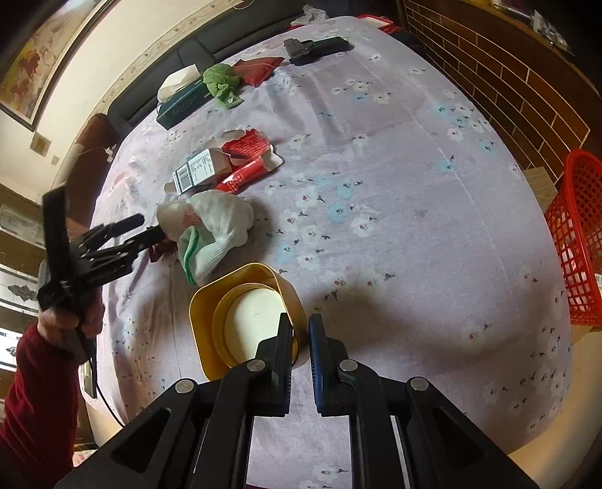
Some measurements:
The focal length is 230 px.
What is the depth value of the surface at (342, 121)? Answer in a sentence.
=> In this image, the depth of the surface at (342, 121) is roughly 0.234 m.
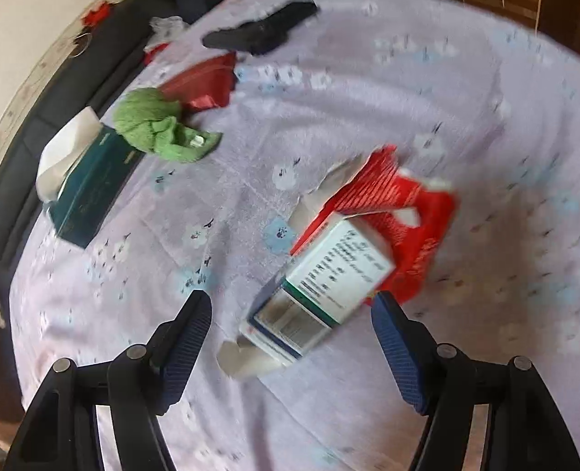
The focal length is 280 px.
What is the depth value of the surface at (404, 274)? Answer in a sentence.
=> In this image, the depth of the surface at (404, 274) is roughly 0.137 m.
